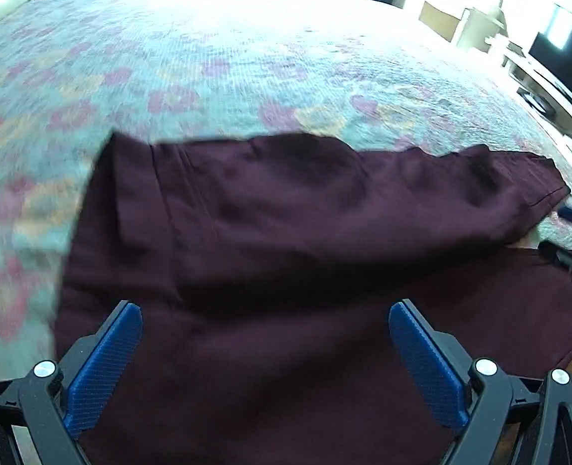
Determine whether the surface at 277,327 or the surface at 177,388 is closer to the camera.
The surface at 177,388

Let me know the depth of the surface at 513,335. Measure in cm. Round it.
22 cm

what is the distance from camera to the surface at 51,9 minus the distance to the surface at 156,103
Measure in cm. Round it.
26 cm

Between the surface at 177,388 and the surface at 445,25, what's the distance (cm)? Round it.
268 cm

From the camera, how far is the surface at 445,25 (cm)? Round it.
175 cm

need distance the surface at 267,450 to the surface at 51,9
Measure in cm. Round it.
121 cm

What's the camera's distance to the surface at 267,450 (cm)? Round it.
14 cm

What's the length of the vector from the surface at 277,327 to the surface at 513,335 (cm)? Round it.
23 cm

